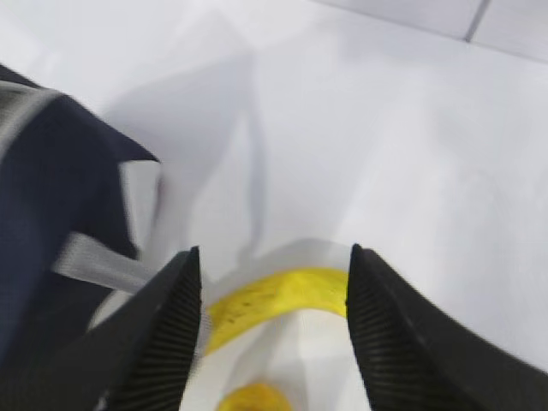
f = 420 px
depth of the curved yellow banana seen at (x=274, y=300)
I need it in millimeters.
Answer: 351 mm
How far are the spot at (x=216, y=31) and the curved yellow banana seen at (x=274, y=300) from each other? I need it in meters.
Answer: 0.329 m
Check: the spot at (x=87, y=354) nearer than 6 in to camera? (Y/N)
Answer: Y
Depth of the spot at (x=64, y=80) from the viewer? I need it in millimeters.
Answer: 549 mm
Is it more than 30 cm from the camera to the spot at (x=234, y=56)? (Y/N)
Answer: Y
